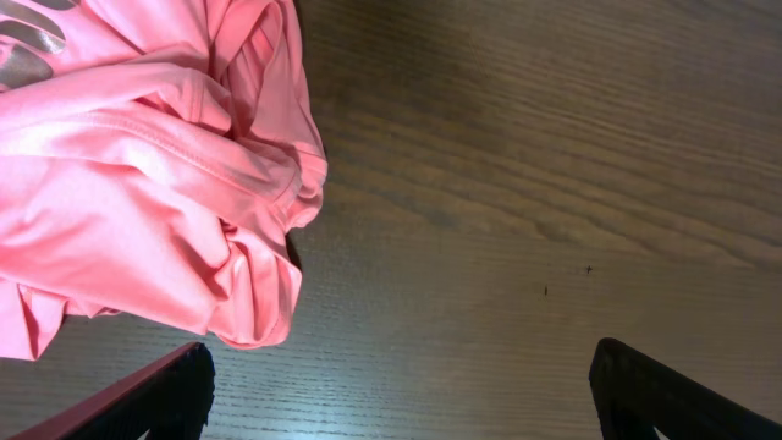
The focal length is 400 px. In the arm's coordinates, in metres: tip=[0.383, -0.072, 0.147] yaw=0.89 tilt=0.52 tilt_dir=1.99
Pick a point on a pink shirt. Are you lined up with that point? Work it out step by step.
Pink shirt: pixel (164, 160)
Spot straight below the gripper: (327, 275)
Gap right in the image ≈ -0.079 m
Gap up in the image ≈ 0.061 m
Image right, in the arm's axes = (cos(yaw), sin(yaw)) = (cos(0.89), sin(0.89)) = (0.629, 0.777)
Image up, in the arm's axes = (-sin(yaw), cos(yaw)) = (-0.777, 0.629)
Move = gap right × image right + gap up × image up = -0.079 × (0.629, 0.777) + 0.061 × (-0.777, 0.629) = (-0.097, -0.023) m
New position = tip + move = (0.383, -0.072) + (-0.097, -0.023) = (0.286, -0.095) m
Length of the move = √((-0.097)² + (-0.023)²) = 0.100 m
Lined up (within 0.02 m)? 0.100 ≥ 0.02, so no
